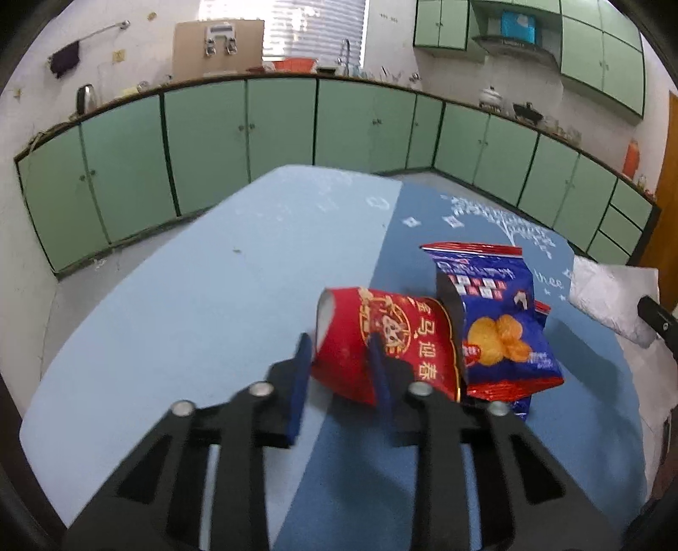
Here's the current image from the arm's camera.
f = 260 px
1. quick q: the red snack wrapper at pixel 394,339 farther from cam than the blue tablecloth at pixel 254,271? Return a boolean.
false
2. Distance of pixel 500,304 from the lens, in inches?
approximately 5.3in
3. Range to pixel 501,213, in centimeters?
approximately 36.8cm
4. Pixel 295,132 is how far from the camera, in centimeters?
approximately 136.1cm
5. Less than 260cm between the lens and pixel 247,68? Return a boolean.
true
